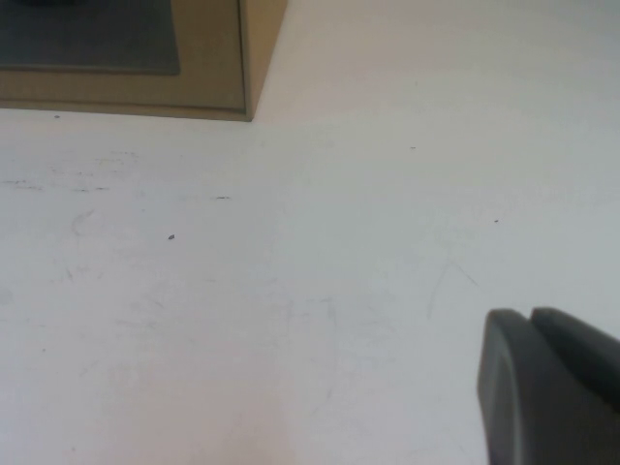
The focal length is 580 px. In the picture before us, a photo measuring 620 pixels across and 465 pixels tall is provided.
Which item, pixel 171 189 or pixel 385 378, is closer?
pixel 385 378

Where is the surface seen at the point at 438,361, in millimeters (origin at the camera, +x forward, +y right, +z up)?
(277, 64, -58)

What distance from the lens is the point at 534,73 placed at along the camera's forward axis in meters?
0.50

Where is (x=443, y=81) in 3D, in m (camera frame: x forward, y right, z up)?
(0.493, 0.118, 0.132)

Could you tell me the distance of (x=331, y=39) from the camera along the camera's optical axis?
0.56 metres

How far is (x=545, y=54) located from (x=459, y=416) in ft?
1.31

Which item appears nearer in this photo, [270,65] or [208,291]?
[208,291]

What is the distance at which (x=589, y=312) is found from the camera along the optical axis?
0.30m

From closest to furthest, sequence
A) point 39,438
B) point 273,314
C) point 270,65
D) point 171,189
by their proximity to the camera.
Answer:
1. point 39,438
2. point 273,314
3. point 171,189
4. point 270,65

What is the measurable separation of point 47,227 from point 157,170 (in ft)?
0.26

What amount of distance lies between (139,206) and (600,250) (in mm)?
273

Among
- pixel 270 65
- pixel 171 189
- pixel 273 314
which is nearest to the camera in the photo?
pixel 273 314

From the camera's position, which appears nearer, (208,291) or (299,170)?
(208,291)

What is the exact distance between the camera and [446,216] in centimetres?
35.9

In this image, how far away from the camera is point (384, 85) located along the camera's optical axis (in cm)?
48.9

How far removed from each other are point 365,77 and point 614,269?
262 mm

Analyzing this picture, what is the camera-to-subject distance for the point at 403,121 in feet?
1.46

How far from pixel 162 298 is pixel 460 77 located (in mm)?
329

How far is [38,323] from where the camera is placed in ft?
0.97

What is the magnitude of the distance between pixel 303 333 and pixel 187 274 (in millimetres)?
76

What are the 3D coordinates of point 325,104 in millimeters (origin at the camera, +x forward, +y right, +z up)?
(466, 18, 108)

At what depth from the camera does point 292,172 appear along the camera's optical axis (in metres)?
0.40

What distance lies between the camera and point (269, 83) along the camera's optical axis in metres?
0.49
